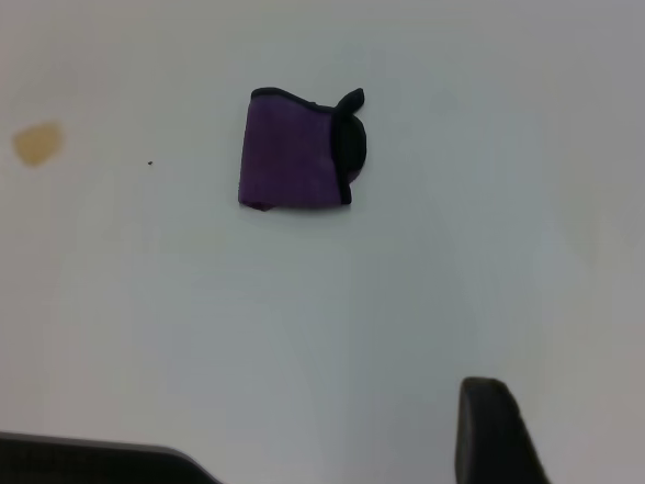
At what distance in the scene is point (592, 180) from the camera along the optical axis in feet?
1.957

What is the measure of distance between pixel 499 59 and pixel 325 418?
409 millimetres

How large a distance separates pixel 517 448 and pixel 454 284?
0.444m

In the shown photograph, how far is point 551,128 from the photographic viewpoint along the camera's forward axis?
0.627 metres

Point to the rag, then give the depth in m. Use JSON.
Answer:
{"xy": [293, 154], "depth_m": 0.576}

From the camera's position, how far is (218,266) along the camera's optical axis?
1.775 ft

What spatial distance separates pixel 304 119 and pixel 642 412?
0.358 metres

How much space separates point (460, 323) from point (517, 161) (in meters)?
0.176

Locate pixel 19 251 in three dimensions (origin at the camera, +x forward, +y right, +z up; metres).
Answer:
(0.544, -0.244, -0.008)

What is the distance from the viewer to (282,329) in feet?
1.679

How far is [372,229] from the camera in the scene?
0.563 metres

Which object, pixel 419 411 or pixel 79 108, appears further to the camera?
pixel 79 108

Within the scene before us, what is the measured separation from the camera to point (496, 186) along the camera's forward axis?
0.591 m

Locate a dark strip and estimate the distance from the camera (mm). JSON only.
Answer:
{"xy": [91, 466], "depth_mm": 454}

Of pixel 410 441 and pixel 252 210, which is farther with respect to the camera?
pixel 252 210

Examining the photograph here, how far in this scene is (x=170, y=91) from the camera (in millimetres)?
642

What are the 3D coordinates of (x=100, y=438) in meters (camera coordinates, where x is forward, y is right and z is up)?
(0.466, -0.153, -0.136)

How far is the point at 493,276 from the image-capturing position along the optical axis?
0.541 meters

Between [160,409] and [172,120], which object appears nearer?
[160,409]
